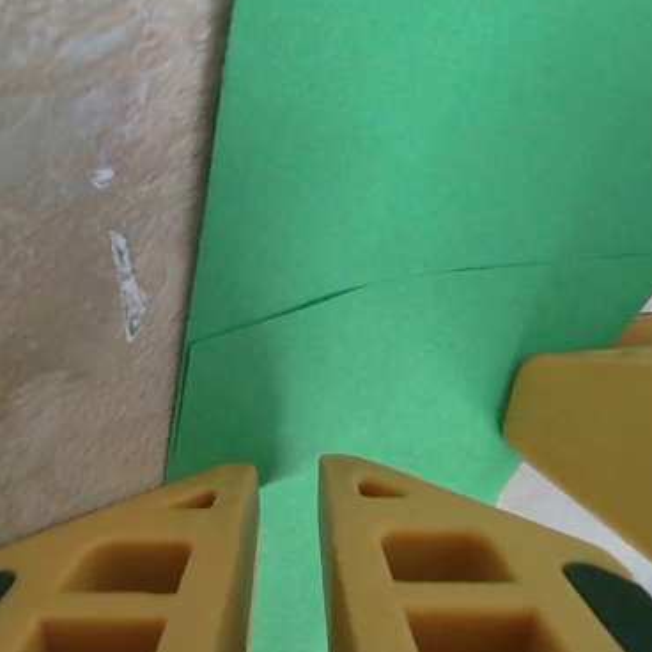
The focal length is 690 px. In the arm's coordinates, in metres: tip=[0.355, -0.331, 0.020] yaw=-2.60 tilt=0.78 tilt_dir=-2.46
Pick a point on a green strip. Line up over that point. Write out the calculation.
Green strip: at (459, 80)
Where the gripper would land: (269, 479)
Gap right in the picture ≈ 0.034 m
Gap up in the picture ≈ 0.051 m
Picture right, in the arm's axes = (cos(yaw), sin(yaw)) = (cos(-2.60), sin(-2.60)) = (-0.857, -0.516)
Picture up, in the arm's axes = (-sin(yaw), cos(yaw)) = (0.516, -0.857)
Move = gap right * picture right + gap up * picture up = 0.034 * (-0.857, -0.516) + 0.051 * (0.516, -0.857) = (-0.003, -0.061) m
Goal = tip + move = (0.355, -0.331) + (-0.003, -0.061) = (0.352, -0.392) m
Distance to move = sqrt((-0.003)^2 + (-0.061)^2) = 0.061 m
Lined up before moving (within 0.02 m)? 0.061 >= 0.02, so no
